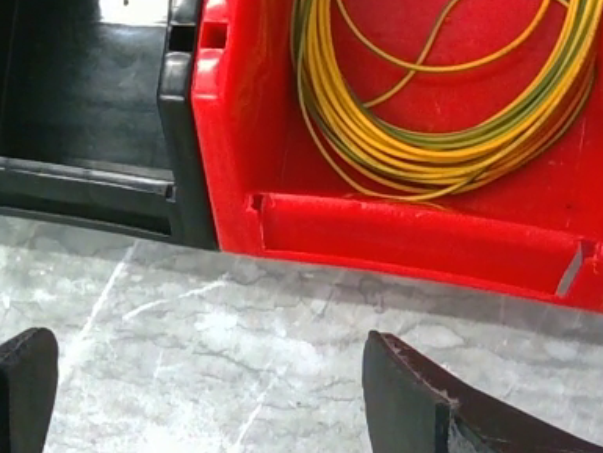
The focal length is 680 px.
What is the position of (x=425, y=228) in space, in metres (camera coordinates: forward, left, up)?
(0.195, -0.034, -0.001)

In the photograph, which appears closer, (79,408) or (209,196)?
(209,196)

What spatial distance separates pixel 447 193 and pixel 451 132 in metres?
0.021

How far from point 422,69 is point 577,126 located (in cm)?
5.3

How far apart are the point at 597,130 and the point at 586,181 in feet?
0.050

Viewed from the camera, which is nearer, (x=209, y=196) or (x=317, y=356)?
(x=209, y=196)

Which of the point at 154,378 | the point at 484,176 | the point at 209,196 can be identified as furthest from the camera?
the point at 154,378

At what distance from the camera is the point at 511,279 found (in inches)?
7.88

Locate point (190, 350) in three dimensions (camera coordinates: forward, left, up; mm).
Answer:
(256, 43, -48)

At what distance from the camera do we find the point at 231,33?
173mm

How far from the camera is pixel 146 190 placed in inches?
8.25

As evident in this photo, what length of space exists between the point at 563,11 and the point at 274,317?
14.1cm

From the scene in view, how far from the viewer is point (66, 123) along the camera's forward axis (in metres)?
0.268

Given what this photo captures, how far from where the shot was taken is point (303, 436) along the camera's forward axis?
247mm

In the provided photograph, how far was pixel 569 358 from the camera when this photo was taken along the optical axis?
9.15 inches

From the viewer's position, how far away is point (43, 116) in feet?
0.886

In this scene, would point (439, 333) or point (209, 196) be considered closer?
point (209, 196)

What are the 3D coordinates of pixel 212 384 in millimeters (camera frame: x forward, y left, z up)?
(254, 34, -60)

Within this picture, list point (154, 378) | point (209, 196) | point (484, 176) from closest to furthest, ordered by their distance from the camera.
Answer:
point (209, 196)
point (484, 176)
point (154, 378)

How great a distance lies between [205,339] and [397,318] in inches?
2.82

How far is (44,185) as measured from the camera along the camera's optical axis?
221 mm

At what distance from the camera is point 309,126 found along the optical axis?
0.234 metres

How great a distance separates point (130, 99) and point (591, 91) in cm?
16.3
